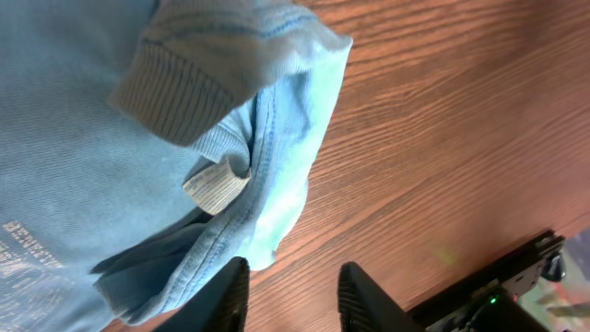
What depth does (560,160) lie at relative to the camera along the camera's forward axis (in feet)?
1.128

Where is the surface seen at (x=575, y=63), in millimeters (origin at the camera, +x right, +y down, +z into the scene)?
(256, -95, 272)

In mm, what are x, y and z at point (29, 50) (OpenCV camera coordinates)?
(-111, -49, 124)

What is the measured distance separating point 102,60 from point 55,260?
4.30 inches

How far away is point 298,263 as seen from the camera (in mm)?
259

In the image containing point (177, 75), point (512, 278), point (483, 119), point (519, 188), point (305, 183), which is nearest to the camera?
point (177, 75)

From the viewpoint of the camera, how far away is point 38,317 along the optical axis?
0.569 feet

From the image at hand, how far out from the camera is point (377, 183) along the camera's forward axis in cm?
24.9

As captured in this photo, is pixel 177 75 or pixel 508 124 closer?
pixel 177 75

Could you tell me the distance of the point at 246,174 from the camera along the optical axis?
0.177 m

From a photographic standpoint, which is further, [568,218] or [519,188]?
[568,218]

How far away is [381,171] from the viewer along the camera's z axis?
0.800ft

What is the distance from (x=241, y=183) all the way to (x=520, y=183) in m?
0.328

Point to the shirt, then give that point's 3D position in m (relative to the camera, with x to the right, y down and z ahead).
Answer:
[92,138], at (-0.098, -0.014, 0.143)

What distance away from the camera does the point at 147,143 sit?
0.154m

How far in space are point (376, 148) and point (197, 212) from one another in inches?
5.42

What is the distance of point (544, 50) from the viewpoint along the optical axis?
0.248m

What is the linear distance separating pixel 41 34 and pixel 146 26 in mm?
41
